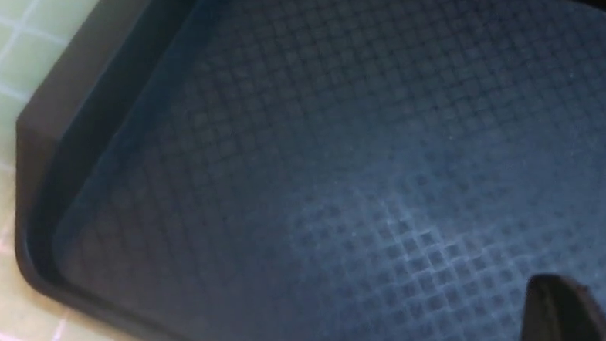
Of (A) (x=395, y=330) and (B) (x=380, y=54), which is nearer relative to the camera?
(A) (x=395, y=330)

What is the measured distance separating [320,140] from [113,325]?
145mm

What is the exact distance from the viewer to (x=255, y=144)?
1.291ft

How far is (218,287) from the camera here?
367 mm

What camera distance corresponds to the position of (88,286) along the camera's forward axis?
1.203ft

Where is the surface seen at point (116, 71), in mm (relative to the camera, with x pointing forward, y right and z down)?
(382, -100, -54)

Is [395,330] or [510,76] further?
[510,76]

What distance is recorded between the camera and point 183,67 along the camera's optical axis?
40.8cm

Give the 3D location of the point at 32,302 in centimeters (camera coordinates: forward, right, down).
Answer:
(36.5, -13.6, 6.6)

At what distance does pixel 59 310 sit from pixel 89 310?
0.017 metres

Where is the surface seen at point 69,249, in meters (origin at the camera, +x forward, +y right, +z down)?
(0.373, -0.120, 0.041)

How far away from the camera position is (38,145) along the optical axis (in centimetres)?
36.1

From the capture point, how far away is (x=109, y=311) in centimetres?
36.3

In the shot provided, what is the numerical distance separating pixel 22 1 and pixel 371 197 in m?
0.236

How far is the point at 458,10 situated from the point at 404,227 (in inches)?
5.69

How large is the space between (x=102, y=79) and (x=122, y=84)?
21 mm

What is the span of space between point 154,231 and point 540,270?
20.6 cm

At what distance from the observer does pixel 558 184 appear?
389 millimetres

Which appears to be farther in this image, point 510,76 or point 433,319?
point 510,76

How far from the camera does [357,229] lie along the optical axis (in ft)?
1.239

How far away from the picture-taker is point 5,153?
1.282 ft
